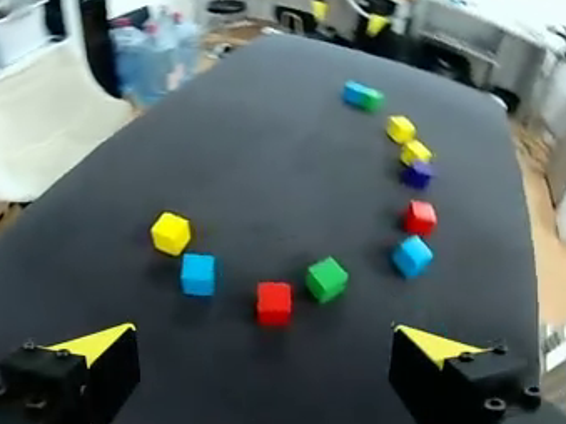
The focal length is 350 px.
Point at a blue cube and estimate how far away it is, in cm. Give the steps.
Location: (197, 269)
Opposite edges: (197, 254), (197, 296)
Apparent size = 296 - 254 = 42 px
Actual size: about 4.2 cm
Depth = focal length * actual size / apparent size = 350 * 4.2 / 42 = 35.0 cm
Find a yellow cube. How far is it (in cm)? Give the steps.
Location: (171, 232)
Opposite edges: (162, 251), (180, 215)
Apparent size = sqrt((180 - 162)^2 + (251 - 215)^2) = 40 px
Actual size: about 4.5 cm
Depth = focal length * actual size / apparent size = 350 * 4.5 / 40 = 39.4 cm
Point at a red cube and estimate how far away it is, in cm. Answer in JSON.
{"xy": [274, 294], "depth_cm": 32.1}
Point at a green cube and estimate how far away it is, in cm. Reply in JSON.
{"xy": [326, 279], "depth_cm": 33.6}
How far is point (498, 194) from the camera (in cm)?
49.1
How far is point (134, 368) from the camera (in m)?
0.102
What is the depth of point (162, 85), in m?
1.982
